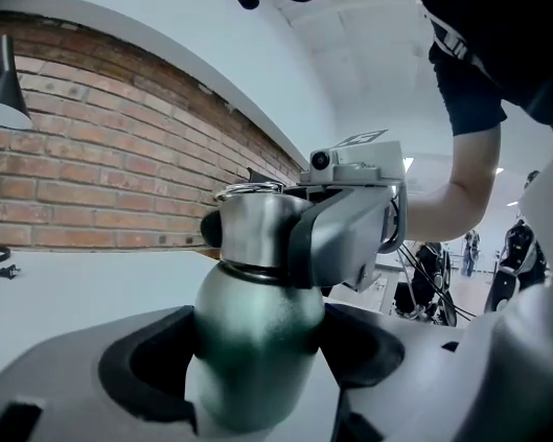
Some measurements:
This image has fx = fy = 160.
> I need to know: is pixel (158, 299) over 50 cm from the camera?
no
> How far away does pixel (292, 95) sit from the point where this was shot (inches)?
I'd say 38.2 in.
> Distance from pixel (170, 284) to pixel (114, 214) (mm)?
Around 308 mm, point to point.
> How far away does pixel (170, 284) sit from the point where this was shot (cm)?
Its depth is about 25.4 cm.
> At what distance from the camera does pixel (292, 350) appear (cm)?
Pixel (292, 350) sits about 7.2 cm away.
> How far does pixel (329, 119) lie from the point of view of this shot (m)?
Its depth is about 1.948 m.
